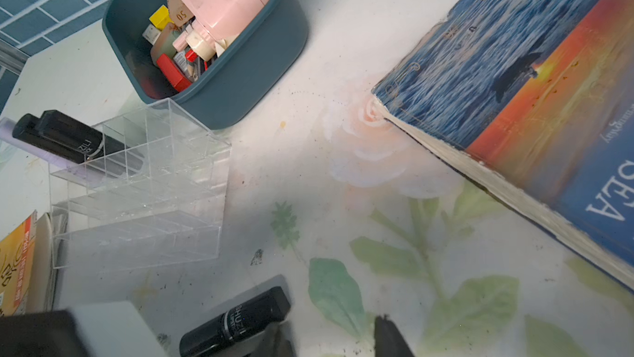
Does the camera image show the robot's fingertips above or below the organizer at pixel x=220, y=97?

below

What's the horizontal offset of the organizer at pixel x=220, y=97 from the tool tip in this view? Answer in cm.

left by 8.7 cm

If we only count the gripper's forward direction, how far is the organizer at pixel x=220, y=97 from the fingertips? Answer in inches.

7.5 in

